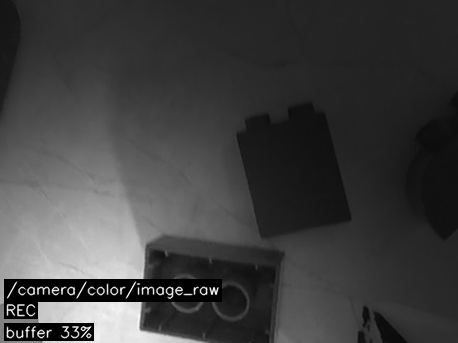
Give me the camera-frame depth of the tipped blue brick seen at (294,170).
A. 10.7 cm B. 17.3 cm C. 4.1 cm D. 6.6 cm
B
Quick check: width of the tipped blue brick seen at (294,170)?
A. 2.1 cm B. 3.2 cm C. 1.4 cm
B
